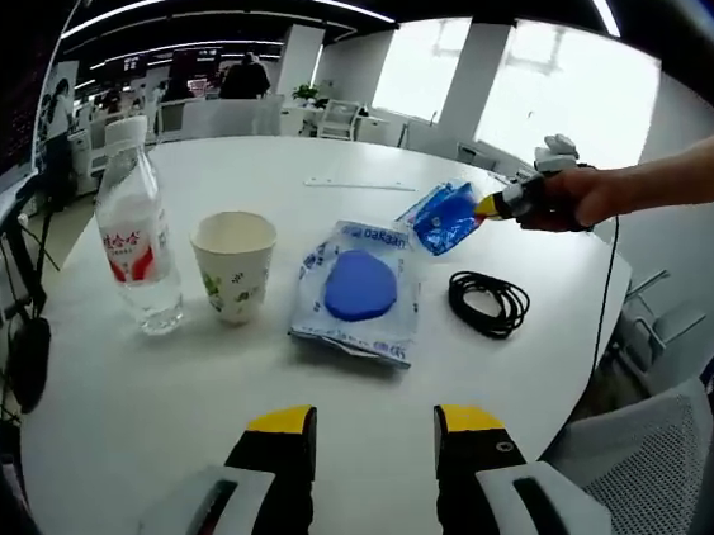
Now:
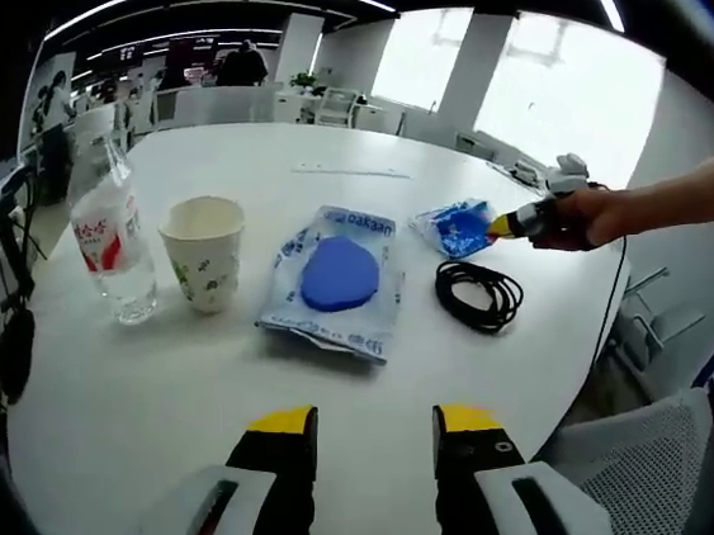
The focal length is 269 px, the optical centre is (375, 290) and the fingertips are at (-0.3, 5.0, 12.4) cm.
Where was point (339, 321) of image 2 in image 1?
[362, 329]
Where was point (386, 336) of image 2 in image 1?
[407, 343]
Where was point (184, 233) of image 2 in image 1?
[216, 247]
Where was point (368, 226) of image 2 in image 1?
[383, 239]
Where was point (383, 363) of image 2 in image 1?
[407, 367]
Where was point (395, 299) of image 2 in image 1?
[413, 308]
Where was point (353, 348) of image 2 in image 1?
[380, 354]
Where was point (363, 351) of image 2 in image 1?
[388, 357]
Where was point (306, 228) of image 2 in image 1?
[325, 242]
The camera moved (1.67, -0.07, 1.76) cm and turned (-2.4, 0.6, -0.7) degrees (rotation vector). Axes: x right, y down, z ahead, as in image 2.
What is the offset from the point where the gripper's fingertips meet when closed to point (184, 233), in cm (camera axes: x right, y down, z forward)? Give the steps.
In image 1: (216, 247)
Lens distortion: too large to triangulate
Depth by eye ~ 17.8 cm
Right of the camera ~ -15.9 cm
Down from the camera ~ -4.7 cm
Offset = (right, down, depth) - fingertips = (-15.9, -4.7, 17.8) - (-0.3, 5.0, 12.4) = (-15.6, -9.7, 5.4) cm
Would the fingertips close on that exact spot? no
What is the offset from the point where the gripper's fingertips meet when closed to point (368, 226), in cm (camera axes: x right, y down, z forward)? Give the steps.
In image 1: (383, 239)
Lens distortion: small
Corrected for the turn = (383, 239) rotated by (2.4, -0.6, 0.7) degrees = (381, 227)
Disparity in x = 381 - 368 = 13 px
Pixels from centre = 381 - 375 = 6 px
Depth = (focal length * move right - pixels from centre * move ahead) / disparity = (269 * 1.67 - 6 * 1.76) / 13 = (449.23 - 10.56) / 13 = 438.67 / 13 = 33.7 cm
Right of the camera ~ -0.9 cm
Down from the camera ~ -8.2 cm
Offset = (right, down, depth) - fingertips = (-0.9, -8.2, 33.7) - (-0.3, 5.0, 12.4) = (-0.6, -13.2, 21.3) cm
Would the fingertips close on that exact spot? no
